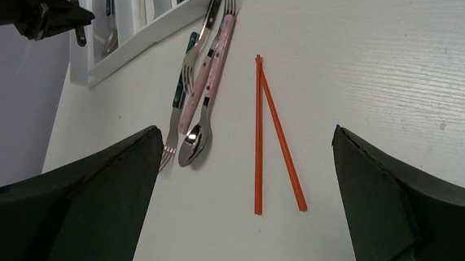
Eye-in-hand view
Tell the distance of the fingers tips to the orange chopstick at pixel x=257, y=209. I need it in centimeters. Around 23.7 centimeters.
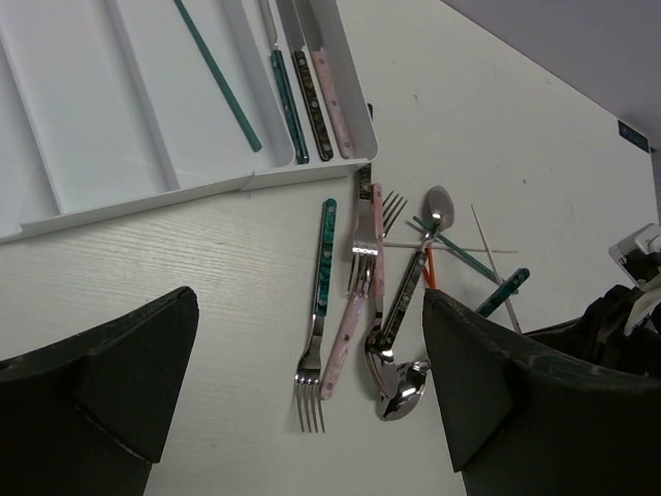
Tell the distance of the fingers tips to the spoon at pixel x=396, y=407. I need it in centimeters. Around 27.9 centimeters.
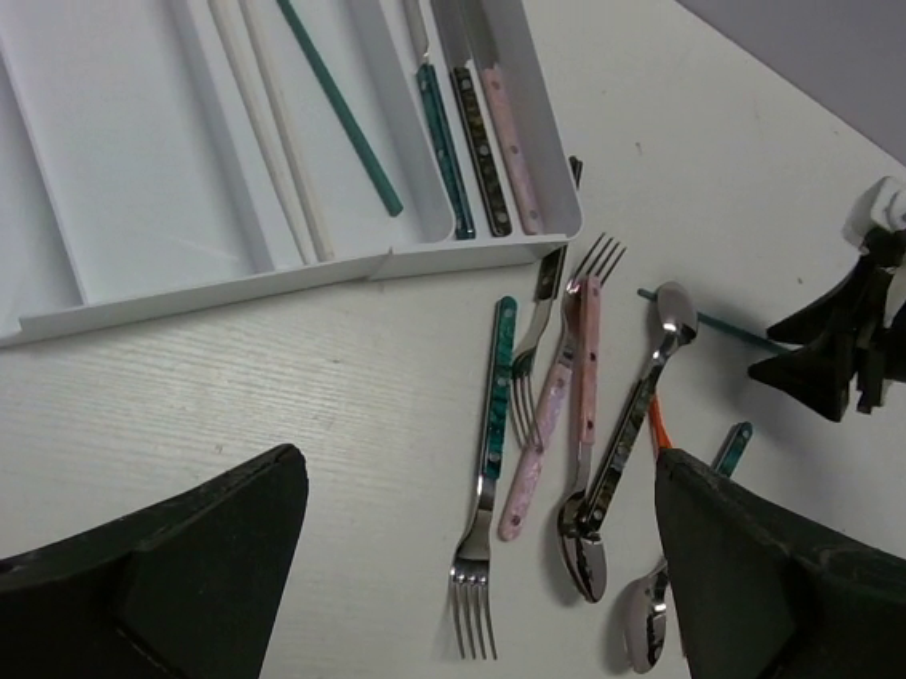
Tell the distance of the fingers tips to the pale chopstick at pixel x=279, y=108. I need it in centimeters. Around 28.4 centimeters.
